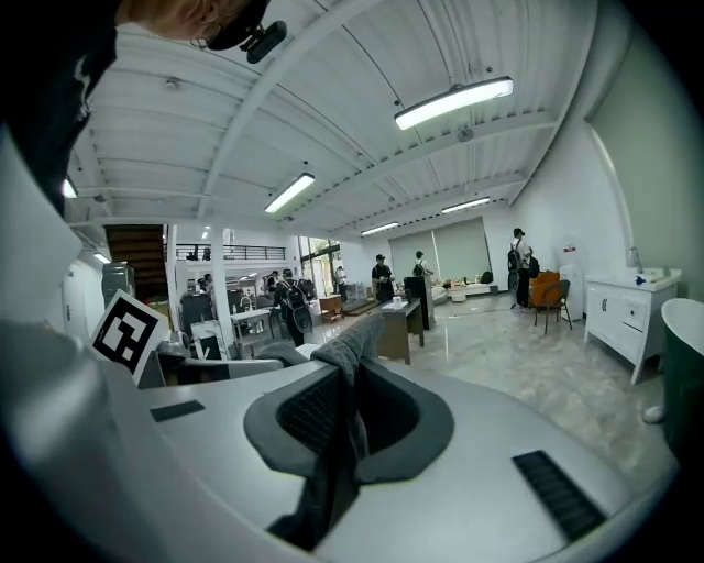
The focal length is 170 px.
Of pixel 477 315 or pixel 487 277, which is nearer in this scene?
pixel 477 315

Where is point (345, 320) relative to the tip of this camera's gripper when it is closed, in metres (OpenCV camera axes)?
(-0.223, 1.269, 4.699)

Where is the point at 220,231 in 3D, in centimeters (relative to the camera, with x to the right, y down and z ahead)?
(-272.9, -90.7, 283.2)

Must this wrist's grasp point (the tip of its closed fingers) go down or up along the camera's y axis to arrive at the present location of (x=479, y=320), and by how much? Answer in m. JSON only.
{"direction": "down", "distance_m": 0.831}

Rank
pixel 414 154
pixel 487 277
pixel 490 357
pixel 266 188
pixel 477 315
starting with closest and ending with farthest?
pixel 490 357 < pixel 414 154 < pixel 266 188 < pixel 477 315 < pixel 487 277

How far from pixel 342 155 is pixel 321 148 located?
0.333 m

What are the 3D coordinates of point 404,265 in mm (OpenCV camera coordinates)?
(1720, -347, 5543)

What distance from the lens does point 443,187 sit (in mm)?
3262

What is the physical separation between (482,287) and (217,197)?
23.235ft

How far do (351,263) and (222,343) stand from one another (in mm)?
4133

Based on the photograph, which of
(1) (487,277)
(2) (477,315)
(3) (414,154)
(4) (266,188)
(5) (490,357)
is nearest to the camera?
(5) (490,357)

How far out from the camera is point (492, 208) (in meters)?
3.968

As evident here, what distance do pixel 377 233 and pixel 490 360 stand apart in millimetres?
4308

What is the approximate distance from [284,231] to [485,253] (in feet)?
18.916

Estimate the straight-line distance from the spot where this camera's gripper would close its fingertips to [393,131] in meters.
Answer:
2.508

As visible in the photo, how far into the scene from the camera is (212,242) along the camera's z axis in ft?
8.855

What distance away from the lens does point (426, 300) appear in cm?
289.9

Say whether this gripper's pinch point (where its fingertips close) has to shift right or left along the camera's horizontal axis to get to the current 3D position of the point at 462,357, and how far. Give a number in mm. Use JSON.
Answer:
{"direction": "right", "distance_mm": 1350}

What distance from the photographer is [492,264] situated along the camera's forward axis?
13.870ft

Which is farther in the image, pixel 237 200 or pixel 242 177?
pixel 237 200

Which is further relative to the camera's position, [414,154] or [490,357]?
[414,154]

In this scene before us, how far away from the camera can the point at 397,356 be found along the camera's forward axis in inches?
69.19

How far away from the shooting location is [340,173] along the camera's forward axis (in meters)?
2.506

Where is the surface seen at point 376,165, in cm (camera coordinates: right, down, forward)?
(36.5, -175.3, 236.0)

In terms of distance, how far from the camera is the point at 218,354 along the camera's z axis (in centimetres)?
220.2

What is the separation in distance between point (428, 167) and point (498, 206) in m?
3.303

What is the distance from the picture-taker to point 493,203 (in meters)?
3.930
